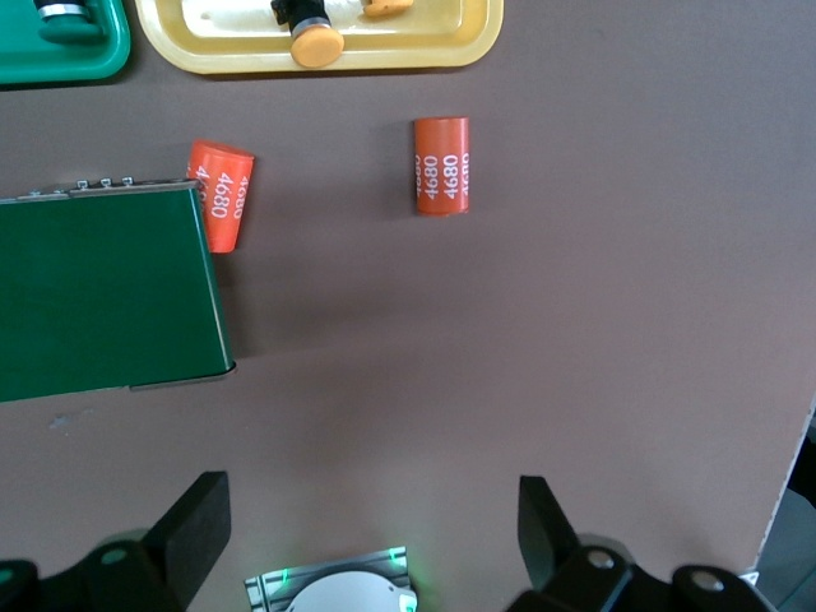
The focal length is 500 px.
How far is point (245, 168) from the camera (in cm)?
38.4
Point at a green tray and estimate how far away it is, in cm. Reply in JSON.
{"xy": [111, 305], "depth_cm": 36.7}
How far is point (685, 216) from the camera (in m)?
0.51
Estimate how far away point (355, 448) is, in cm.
54.4
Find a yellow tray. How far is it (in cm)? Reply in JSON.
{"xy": [205, 37], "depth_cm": 37.0}
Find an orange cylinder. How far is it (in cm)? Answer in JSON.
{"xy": [440, 137], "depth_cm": 40.1}
